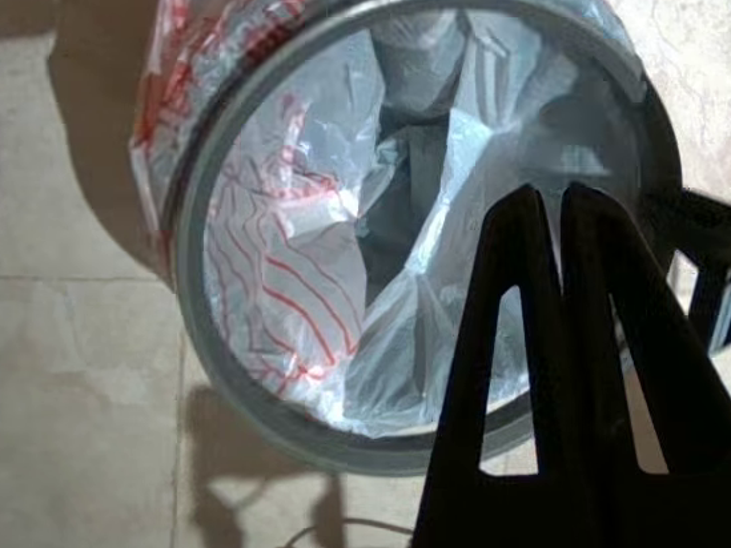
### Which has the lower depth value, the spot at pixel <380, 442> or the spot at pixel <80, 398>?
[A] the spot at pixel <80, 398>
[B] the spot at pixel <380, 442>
B

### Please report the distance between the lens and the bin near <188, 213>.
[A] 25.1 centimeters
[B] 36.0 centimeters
B

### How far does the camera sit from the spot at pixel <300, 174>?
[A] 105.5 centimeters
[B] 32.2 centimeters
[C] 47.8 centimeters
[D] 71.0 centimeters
C

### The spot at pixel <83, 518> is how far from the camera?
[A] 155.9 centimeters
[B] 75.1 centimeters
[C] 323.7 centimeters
B

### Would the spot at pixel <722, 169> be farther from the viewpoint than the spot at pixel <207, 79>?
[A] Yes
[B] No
A

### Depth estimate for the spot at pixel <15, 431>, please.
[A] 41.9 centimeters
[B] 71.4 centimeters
B

